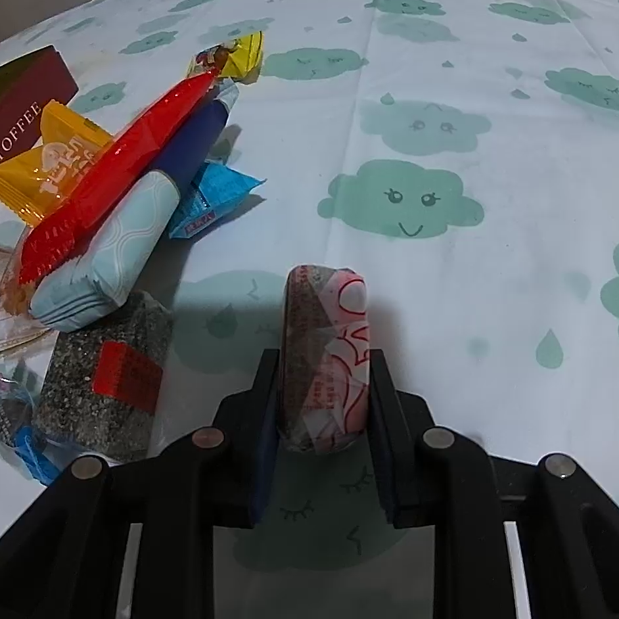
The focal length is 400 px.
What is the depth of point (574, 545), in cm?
4.4
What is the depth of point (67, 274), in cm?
10.1
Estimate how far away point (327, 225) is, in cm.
16.5
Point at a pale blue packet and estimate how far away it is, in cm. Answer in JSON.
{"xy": [217, 189], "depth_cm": 15.6}
